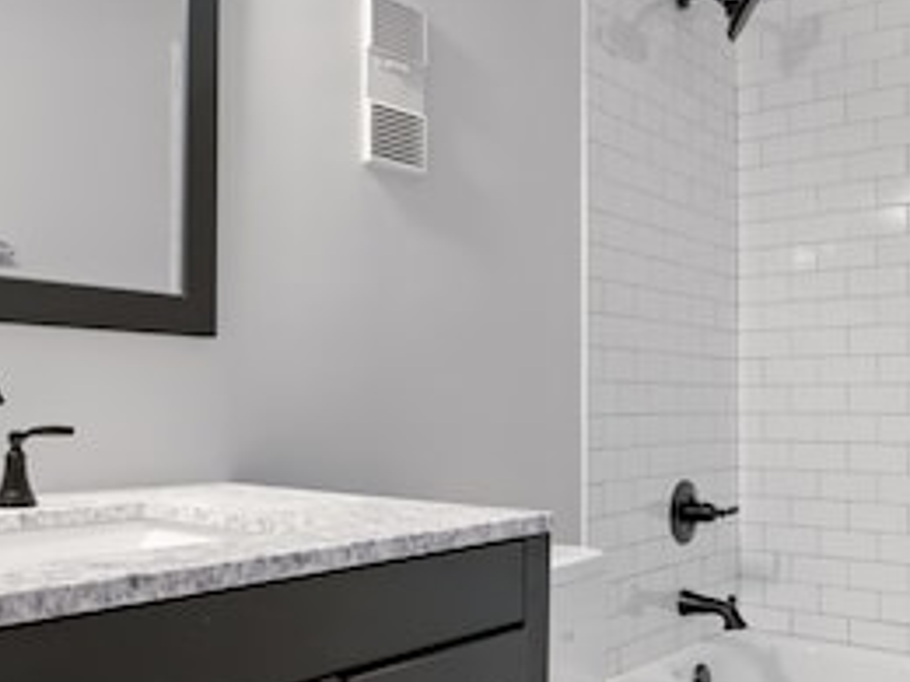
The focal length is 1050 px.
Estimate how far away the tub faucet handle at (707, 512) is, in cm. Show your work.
Edges: (667, 512), (739, 512)
True size ≈ 19.2 cm
Size in the image = 739 − 667 = 72 px
Depth = focal length × true size ÷ size in the image = 1050 × 19.2 ÷ 72 = 280.0 cm
